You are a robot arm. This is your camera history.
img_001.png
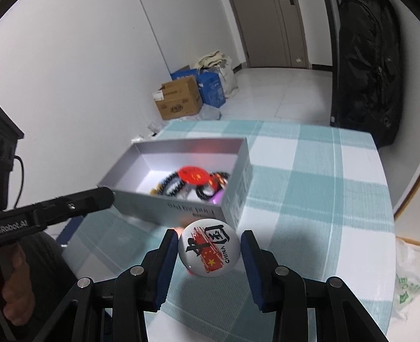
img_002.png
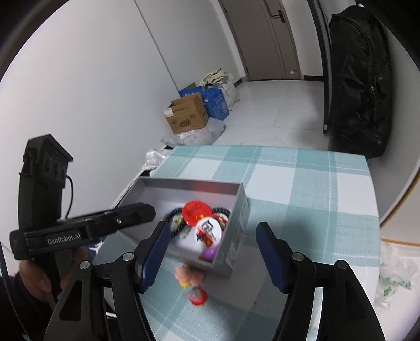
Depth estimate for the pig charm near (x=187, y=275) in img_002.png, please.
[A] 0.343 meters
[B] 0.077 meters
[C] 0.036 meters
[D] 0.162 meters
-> [D]
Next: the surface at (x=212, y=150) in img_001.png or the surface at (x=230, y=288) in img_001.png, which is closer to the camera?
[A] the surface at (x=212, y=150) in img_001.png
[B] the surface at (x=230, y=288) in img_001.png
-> [B]
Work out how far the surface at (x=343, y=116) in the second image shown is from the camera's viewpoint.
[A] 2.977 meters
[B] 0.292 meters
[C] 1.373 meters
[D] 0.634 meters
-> [B]
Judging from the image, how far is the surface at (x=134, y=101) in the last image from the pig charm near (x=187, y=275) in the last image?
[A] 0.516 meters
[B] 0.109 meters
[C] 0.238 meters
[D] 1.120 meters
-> [D]
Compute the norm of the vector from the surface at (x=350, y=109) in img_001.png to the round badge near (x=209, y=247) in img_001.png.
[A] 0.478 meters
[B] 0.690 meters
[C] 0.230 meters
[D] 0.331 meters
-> [A]
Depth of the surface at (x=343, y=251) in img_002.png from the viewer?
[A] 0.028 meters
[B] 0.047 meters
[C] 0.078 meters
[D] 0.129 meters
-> [D]
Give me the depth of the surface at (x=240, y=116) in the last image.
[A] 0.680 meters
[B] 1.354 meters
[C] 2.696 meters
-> [B]
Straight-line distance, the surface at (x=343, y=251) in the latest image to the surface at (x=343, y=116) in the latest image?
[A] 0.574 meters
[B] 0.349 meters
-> [B]
